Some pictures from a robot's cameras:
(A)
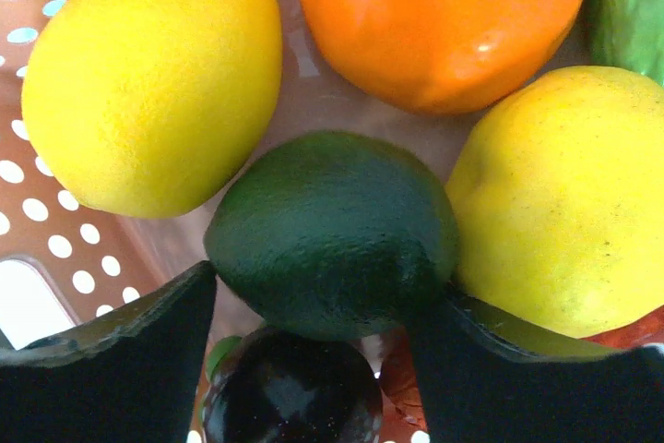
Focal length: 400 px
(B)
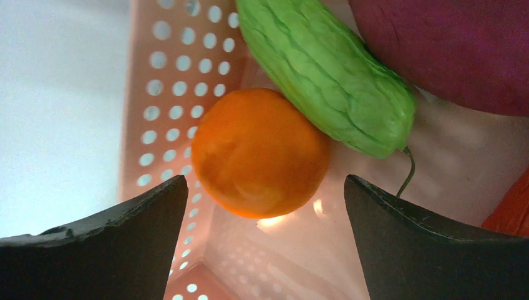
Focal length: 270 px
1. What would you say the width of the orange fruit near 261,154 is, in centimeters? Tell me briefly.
I'd estimate 7.5 centimetres.
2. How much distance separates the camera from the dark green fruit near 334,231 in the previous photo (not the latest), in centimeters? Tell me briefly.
Around 9.2 centimetres.
